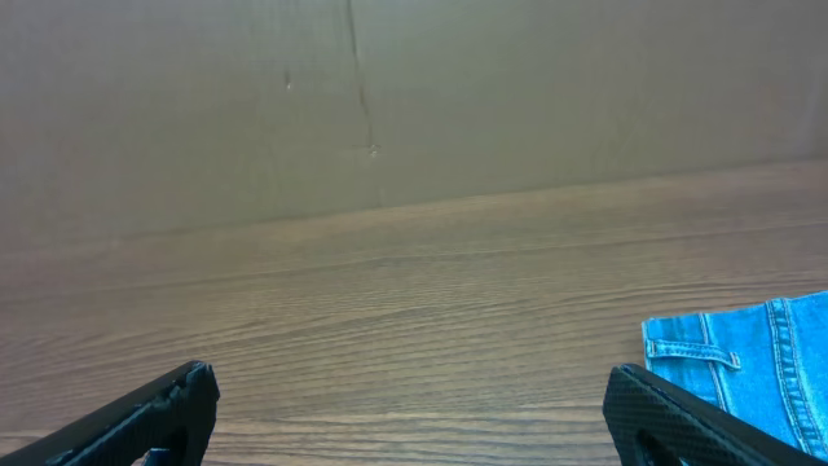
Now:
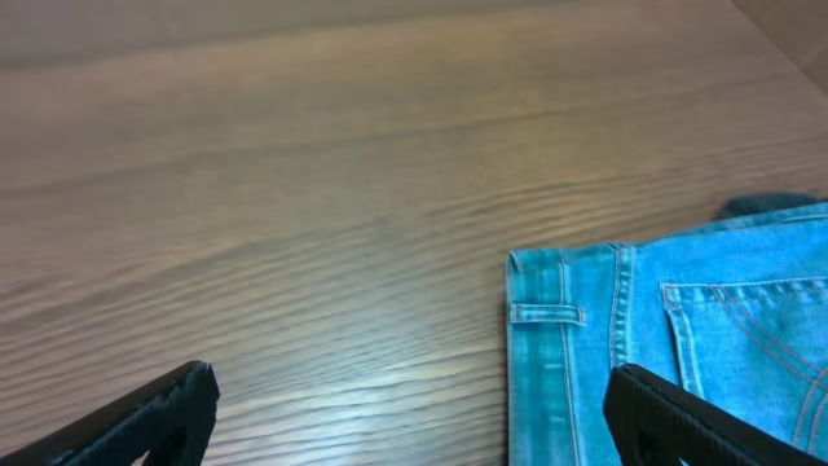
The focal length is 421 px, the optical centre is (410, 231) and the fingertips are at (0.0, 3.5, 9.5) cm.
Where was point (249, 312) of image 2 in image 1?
[401, 352]
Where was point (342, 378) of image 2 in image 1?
[475, 408]
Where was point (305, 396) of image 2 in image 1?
[440, 417]
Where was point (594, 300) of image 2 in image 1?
[749, 348]
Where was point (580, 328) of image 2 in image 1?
[735, 371]
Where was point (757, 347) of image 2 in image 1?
out of view
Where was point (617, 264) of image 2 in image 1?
[770, 312]
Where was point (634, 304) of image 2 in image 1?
[805, 353]
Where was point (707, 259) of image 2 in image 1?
out of view
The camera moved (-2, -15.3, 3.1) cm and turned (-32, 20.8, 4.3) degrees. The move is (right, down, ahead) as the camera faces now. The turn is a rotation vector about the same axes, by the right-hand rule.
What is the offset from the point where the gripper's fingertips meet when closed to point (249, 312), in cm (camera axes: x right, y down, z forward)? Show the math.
Match in image 1: (401, 352)
Lens distortion: small
Without the rotation = (401, 352) rotated by (32, -20.8, -4.3) degrees = (236, 115)
Parallax in y = 115 - 312 = -197 px
Pixels from centre = 115 - 231 = -116 px
Depth = (focal length * move down - pixels from centre * move ahead) / parallax = (421 * (-15.3) - (-116) * 3.1) / (-197) = (-6441.3 - (-359.6)) / (-197) = -6081.7 / (-197) = 30.9 cm
Right of the camera = (x - centre x) * depth / focal length = (249 - 410) * 30.9 / 421 = -11.8 cm
Down from the camera = (y - centre y) * depth / focal length = (312 - 231) * 30.9 / 421 = 5.9 cm
From the fingertips = (right, down, depth) - fingertips = (-11.8, 5.9, 30.9) - (0.0, 3.5, 9.5) = (-11.8, 2.4, 21.4) cm
If I closed now, would that point be between the fingertips? no
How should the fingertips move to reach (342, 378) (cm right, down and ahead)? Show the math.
Match in image 1: (475, 408)
Lens distortion: small
Without the rotation = (475, 408) rotated by (32, -20.8, -4.3) degrees = (321, 162)
Parallax in y = 162 - 378 = -216 px
Pixels from centre = 162 - 231 = -69 px
Depth = (focal length * move down - pixels from centre * move ahead) / parallax = (421 * (-15.3) - (-69) * 3.1) / (-216) = (-6441.3 - (-213.9)) / (-216) = -6227.4 / (-216) = 28.8 cm
Right of the camera = (x - centre x) * depth / focal length = (342 - 410) * 28.8 / 421 = -4.7 cm
Down from the camera = (y - centre y) * depth / focal length = (378 - 231) * 28.8 / 421 = 10.1 cm
From the fingertips = (right, down, depth) - fingertips = (-4.7, 10.1, 28.8) - (0.0, 3.5, 9.5) = (-4.7, 6.6, 19.3) cm
If I closed now, would that point be between the fingertips? no
